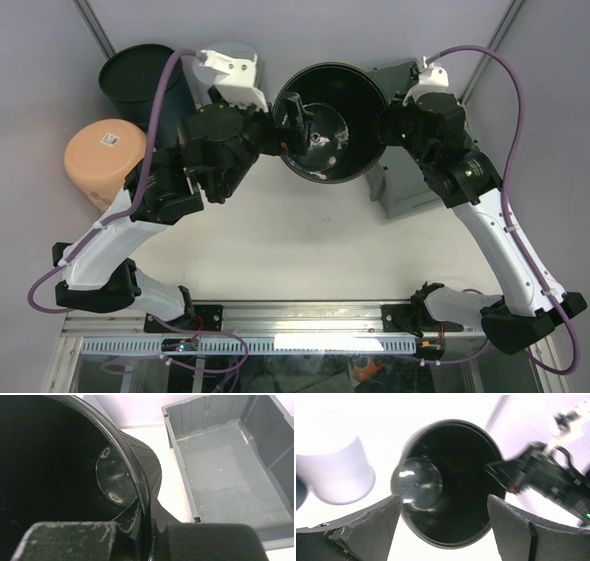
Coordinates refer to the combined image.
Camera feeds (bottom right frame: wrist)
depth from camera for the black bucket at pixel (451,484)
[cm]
Roughly 45 cm from the viewpoint.
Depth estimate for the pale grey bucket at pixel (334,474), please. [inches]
Depth: 19 in.
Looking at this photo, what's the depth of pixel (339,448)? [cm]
I'd estimate 43 cm.
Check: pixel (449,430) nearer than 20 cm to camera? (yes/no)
No.
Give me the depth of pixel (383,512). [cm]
Roughly 11 cm from the viewpoint.
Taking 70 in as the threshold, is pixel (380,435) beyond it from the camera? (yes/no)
No.
